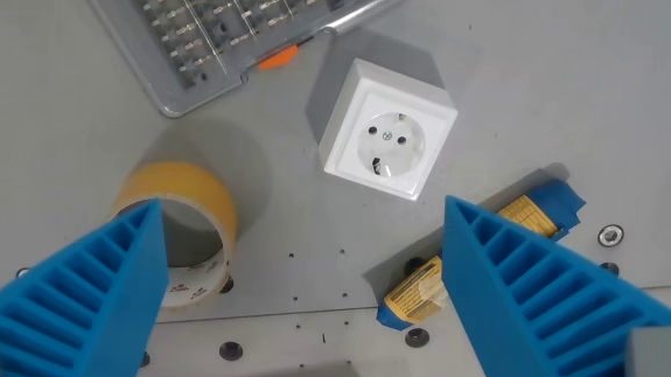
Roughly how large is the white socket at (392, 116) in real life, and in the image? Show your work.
True span ~ 7.1 cm
Edge pixels: (366, 185), (408, 77)
Span in pixels = sqrt((408 - 366)**2 + (185 - 77)**2) = 116 px
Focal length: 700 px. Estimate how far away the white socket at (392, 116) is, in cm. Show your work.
Distance = focal length * true span / span in pixels = 700 * 7.1 / 116 = 42.8 cm
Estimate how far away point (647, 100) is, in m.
0.453
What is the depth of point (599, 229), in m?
0.494
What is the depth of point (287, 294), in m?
0.514
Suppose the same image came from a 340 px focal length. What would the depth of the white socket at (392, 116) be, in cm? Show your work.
Distance = focal length * true span / span in pixels = 340 * 7.1 / 116 = 20.8 cm
